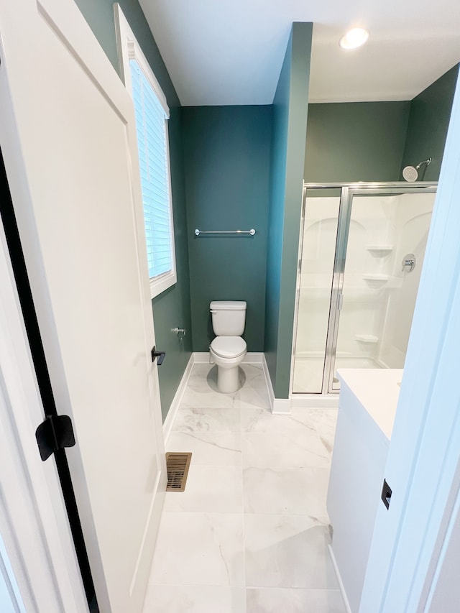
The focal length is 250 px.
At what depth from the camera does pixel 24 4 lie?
423 millimetres

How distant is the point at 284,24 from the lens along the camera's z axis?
145cm

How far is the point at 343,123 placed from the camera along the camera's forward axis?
93.1 inches

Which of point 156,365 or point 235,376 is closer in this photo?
point 156,365

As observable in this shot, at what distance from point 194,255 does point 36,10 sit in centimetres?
220

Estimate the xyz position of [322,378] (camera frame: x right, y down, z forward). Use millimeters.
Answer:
(815, 634, 2209)

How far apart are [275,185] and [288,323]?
3.77 feet

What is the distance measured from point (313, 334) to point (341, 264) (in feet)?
2.29

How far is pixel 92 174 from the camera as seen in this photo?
0.67 metres

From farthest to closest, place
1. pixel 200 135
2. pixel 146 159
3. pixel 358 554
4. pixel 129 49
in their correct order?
pixel 200 135 > pixel 146 159 > pixel 129 49 > pixel 358 554

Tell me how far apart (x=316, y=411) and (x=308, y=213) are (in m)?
1.64

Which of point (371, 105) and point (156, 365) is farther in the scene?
point (371, 105)

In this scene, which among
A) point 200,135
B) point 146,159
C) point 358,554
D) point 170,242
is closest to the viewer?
point 358,554

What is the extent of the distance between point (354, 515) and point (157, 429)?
90 centimetres

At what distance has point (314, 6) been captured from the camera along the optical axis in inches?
52.7

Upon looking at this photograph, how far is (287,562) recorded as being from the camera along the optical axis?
1.11 metres

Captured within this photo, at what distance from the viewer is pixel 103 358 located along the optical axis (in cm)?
71

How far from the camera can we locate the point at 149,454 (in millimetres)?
1123

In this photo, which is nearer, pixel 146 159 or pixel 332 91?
pixel 146 159

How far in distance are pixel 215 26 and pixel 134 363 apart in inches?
76.8

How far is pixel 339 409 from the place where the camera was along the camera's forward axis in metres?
1.06

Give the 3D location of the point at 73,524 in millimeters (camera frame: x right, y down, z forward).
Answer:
(-427, 596, 683)

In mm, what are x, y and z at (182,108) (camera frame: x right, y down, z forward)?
(-451, -1865, 2361)
